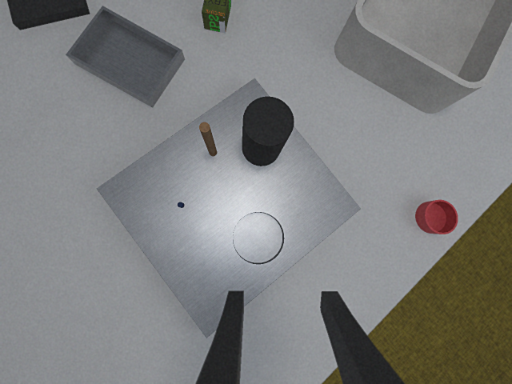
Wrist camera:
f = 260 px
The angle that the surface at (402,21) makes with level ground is 0°.
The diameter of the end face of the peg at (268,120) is 1.6 inches.
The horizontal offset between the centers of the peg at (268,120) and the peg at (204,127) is 2.0 inches.
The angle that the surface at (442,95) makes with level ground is 90°.
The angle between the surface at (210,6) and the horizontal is 0°.
